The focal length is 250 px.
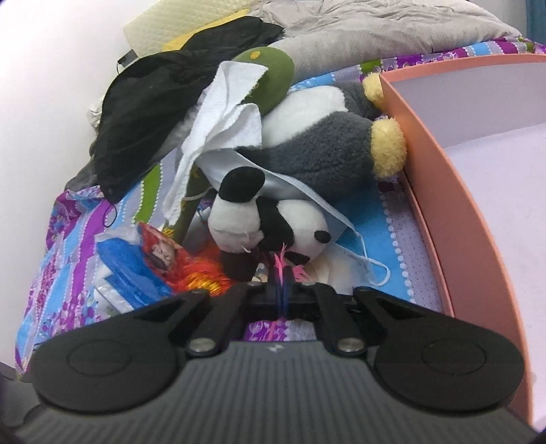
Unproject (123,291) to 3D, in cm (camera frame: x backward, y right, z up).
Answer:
(-20.1, -14.8, -7.6)

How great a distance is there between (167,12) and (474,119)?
1.872 m

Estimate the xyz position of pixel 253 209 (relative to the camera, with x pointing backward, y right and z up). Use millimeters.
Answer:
(-207, -20, 1)

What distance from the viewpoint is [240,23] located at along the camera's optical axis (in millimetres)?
677

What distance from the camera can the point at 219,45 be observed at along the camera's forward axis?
662 millimetres

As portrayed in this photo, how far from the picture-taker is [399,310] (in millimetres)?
73

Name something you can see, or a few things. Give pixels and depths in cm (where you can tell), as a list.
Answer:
- pink feather toy [280, 261]
- orange box [440, 178]: 13.9 cm
- panda plush [266, 218]: 20.8 cm

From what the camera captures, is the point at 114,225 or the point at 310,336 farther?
the point at 114,225

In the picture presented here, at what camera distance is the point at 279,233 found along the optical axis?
20.6 cm

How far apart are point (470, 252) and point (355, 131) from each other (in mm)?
137

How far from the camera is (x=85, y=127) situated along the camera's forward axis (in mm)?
1362

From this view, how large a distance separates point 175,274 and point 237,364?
19.5 cm

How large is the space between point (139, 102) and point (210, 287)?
42.9 cm

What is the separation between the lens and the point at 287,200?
220 mm

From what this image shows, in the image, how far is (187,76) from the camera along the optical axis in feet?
1.540

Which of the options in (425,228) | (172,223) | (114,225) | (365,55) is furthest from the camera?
(114,225)

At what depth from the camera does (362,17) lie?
0.421 meters

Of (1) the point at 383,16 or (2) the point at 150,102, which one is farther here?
(1) the point at 383,16
